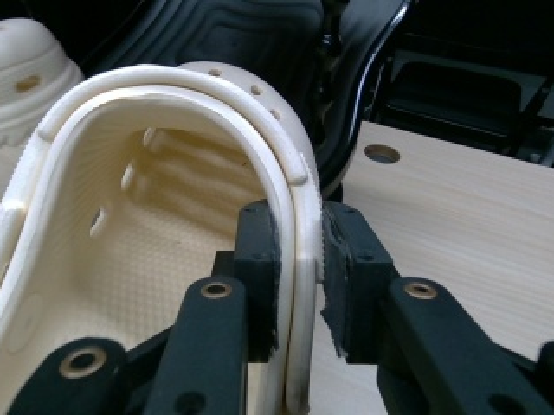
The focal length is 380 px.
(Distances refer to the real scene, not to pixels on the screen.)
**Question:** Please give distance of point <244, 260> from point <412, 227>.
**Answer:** My estimate is 36.5cm.

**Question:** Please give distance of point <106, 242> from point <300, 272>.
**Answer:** My estimate is 10.9cm.

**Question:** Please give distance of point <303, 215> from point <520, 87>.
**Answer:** My estimate is 150.0cm.

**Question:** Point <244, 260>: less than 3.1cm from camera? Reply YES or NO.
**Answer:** NO.

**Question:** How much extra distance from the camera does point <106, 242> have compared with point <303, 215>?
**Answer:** Point <106, 242> is 7.0cm farther back.

